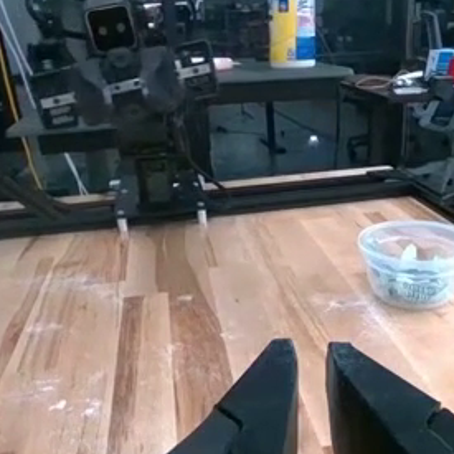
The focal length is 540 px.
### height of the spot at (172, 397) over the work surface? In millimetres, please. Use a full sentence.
Measured up from the work surface, the spot at (172, 397) is at 0 mm.

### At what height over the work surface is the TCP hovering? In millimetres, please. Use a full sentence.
To bring its tips level with the work surface, the hand must descend 180 mm.

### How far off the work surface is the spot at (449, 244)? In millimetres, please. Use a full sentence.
The spot at (449, 244) is 39 mm above the work surface.

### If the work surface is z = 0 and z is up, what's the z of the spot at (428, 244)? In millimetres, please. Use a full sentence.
The spot at (428, 244) is 35 mm above the work surface.

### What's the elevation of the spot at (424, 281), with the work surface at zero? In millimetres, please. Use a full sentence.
Measured up from the work surface, the spot at (424, 281) is at 29 mm.

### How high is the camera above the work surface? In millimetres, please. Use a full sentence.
The lens's height over the work surface is 243 mm.

